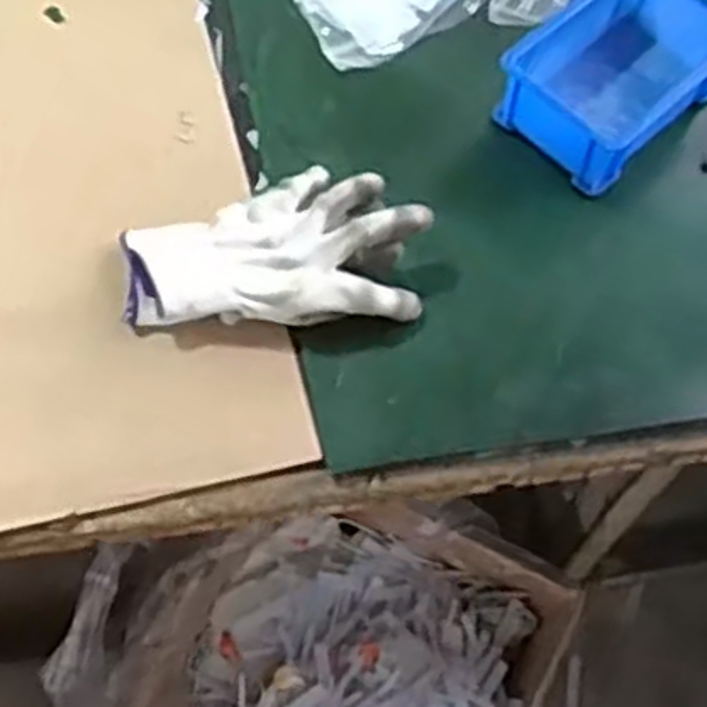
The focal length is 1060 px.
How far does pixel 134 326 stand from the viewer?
622mm

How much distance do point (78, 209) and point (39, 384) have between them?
0.429ft

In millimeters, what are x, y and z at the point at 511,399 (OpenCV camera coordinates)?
(91, 27, 616)

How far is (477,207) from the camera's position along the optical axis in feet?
2.219

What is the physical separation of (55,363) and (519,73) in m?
0.335

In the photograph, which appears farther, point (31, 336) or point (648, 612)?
point (648, 612)

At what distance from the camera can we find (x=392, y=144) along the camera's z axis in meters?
0.693

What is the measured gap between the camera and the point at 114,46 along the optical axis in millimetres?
726

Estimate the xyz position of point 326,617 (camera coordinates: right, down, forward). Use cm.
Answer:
(-2.9, 27.9, 109.8)

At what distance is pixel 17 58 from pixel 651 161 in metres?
0.429

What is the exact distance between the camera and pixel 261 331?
64.0cm

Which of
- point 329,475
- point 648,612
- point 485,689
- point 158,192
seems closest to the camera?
point 329,475

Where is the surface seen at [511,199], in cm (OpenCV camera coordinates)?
(10.0, -9.7, 68.4)

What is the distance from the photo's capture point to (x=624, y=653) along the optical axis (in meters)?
1.478

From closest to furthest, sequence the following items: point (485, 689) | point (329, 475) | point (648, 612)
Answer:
point (329, 475) < point (485, 689) < point (648, 612)

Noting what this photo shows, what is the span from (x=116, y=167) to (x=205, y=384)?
173 millimetres

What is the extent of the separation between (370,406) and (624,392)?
147 millimetres

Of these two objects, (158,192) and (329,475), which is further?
(158,192)

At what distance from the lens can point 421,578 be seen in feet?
3.659

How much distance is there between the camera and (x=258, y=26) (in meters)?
0.735

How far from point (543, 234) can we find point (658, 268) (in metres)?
0.073

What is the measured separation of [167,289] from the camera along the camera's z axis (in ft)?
2.011

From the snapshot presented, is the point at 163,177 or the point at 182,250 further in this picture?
the point at 163,177
